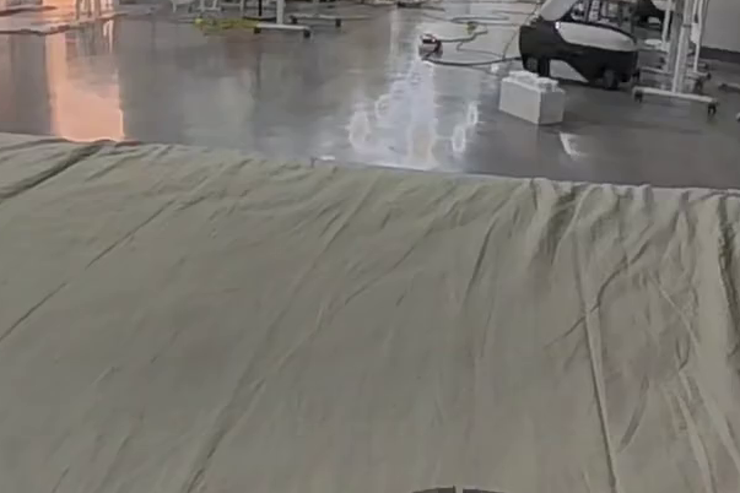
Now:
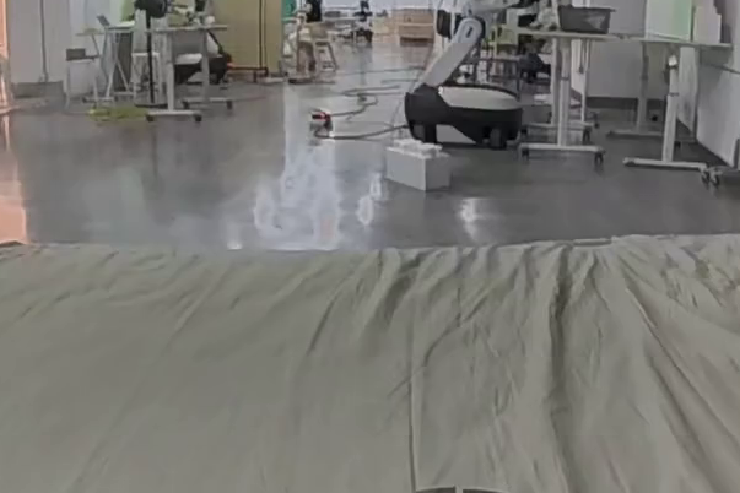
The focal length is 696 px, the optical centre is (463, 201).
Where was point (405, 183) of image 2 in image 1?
[518, 115]
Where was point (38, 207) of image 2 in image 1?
[137, 112]
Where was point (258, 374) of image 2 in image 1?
[420, 301]
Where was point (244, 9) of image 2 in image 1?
out of view
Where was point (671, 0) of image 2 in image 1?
out of view
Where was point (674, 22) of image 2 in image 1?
out of view
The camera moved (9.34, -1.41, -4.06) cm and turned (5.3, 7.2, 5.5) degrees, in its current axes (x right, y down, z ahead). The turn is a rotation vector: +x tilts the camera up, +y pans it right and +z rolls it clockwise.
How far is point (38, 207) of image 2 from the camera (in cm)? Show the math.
In image 1: (137, 112)
Lens distortion: too large to triangulate
Estimated depth ≈ 307.4 cm
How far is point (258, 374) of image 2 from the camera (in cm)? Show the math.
In image 1: (420, 301)
Lens distortion: too large to triangulate
Estimated depth ≈ 63.1 cm
